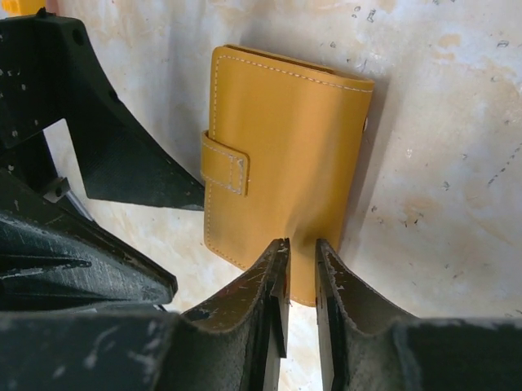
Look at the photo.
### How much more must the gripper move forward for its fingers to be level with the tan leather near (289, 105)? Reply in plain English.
Approximately 3.5 centimetres.

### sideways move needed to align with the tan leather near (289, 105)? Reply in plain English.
0.4 centimetres left, approximately.

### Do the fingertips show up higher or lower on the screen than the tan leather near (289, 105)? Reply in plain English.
The fingertips are lower in the frame.

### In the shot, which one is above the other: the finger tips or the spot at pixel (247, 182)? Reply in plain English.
In the shot, the spot at pixel (247, 182) is above the finger tips.

